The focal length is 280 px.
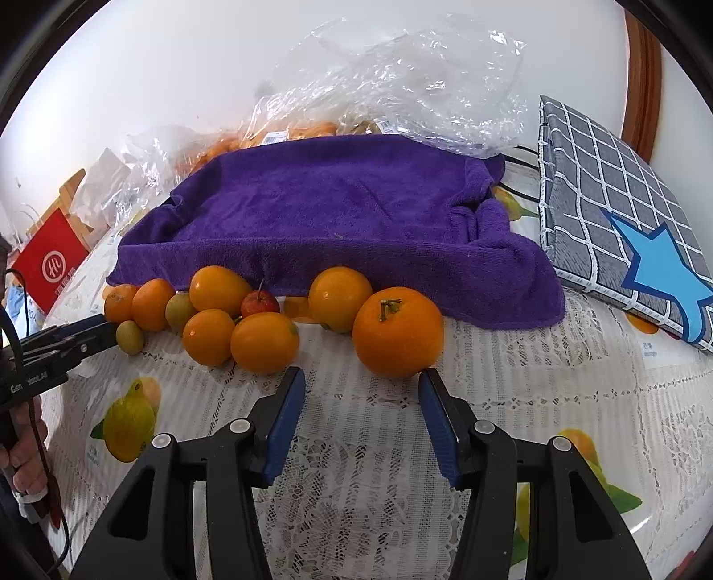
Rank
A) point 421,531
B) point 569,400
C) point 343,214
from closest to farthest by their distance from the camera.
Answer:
point 421,531 → point 569,400 → point 343,214

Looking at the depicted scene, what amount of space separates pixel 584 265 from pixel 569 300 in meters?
0.026

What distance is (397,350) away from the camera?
0.109 metres

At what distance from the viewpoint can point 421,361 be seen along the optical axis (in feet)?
0.362

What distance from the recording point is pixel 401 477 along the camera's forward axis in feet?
0.325

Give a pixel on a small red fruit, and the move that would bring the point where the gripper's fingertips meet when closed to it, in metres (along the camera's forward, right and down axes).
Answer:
(260,304), offset (0.018, -0.058, -0.036)

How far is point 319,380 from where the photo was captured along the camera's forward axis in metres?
0.134

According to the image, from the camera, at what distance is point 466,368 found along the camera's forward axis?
0.129 metres

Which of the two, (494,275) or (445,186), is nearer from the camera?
(494,275)

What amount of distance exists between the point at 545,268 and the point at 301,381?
142mm

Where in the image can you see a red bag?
[49,263]

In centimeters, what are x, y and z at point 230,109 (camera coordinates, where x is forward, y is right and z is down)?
(40.0, -26.2, -38.7)

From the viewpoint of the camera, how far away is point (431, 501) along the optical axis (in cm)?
9.0

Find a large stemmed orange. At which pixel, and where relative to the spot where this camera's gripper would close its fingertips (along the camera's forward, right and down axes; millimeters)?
[398, 331], offset (-20, 13, -25)

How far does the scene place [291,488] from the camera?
9.8 cm

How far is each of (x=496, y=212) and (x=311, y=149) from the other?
0.235 metres

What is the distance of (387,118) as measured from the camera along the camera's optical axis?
0.284 metres

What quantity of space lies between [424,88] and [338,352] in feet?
1.069

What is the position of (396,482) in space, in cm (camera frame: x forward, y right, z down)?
(9.8, 1.5, 7.5)

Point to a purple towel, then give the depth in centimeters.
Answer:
[339,214], 21.9 centimeters

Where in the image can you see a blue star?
(624, 223)

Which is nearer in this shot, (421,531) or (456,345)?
(421,531)
